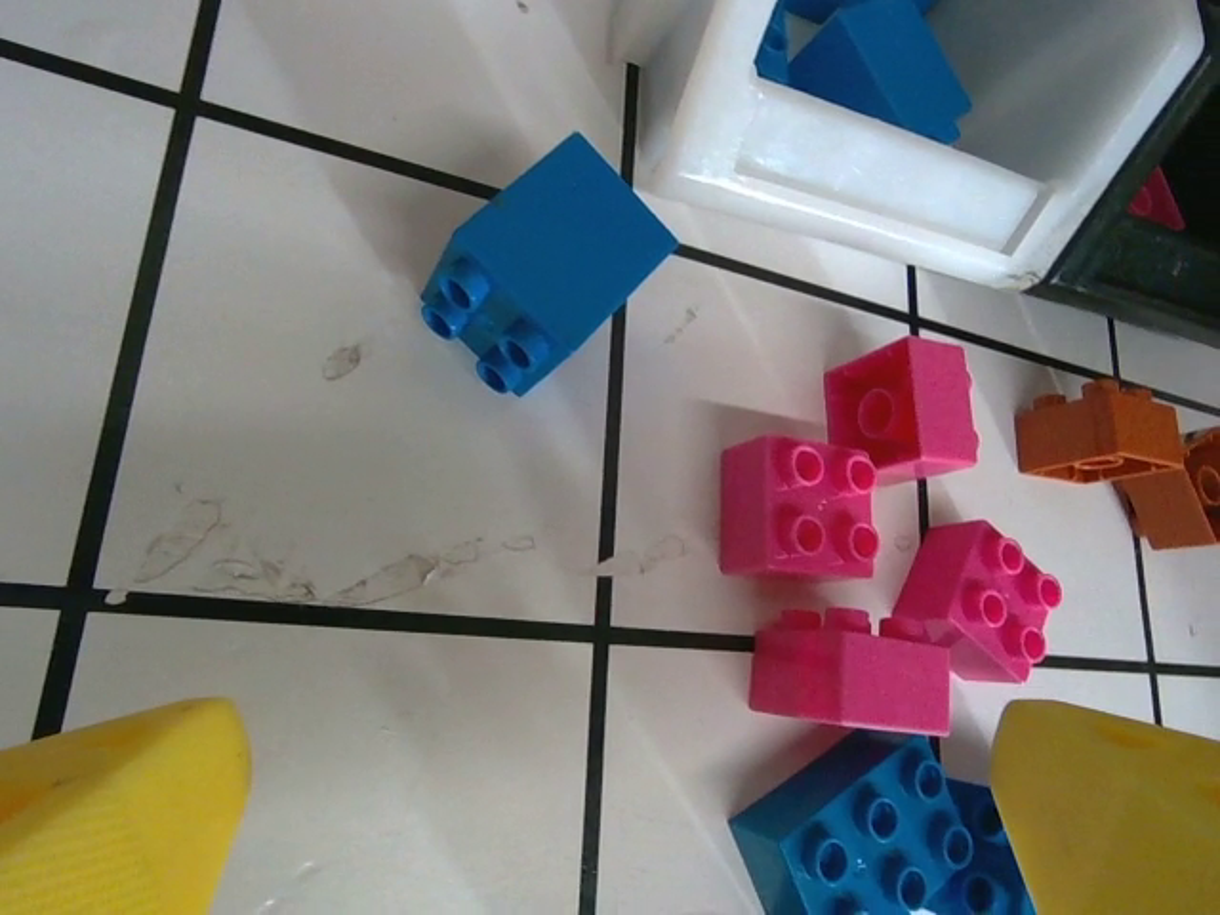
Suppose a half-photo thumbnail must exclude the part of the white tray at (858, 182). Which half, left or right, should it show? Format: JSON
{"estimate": "left"}
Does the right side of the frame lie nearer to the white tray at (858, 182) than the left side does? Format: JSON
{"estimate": "yes"}
